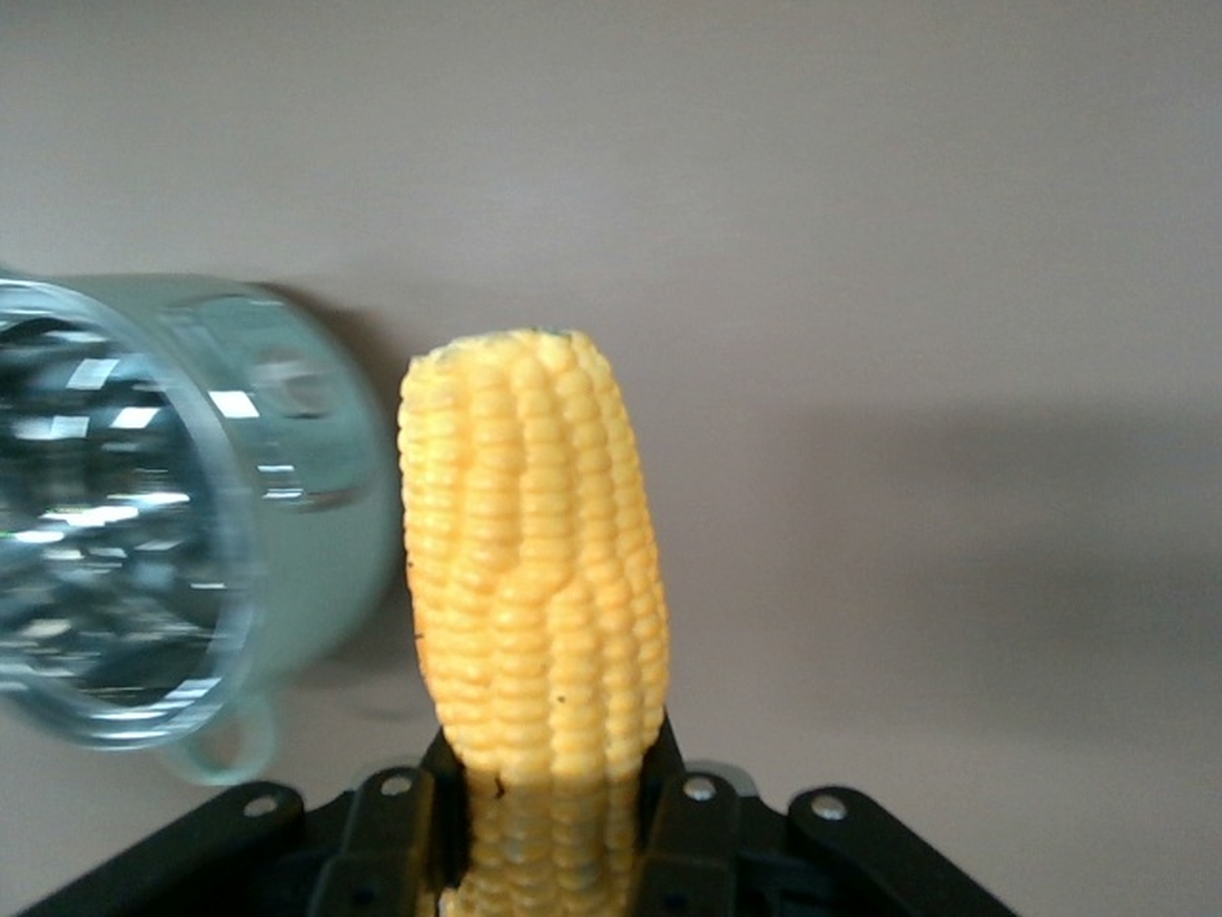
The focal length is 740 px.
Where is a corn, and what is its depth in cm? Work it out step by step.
Position in the image: (531, 553)
Opposite edges: (417, 640), (666, 610)
Size in the image = √((666 − 417)² + (640 − 610)²) = 251 px
True size ≈ 4.4 cm
Distance from the camera = focal length × true size / size in the image = 740 × 4.4 / 251 = 13.0 cm
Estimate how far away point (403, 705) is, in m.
0.469
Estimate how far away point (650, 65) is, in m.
0.369
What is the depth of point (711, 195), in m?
0.373
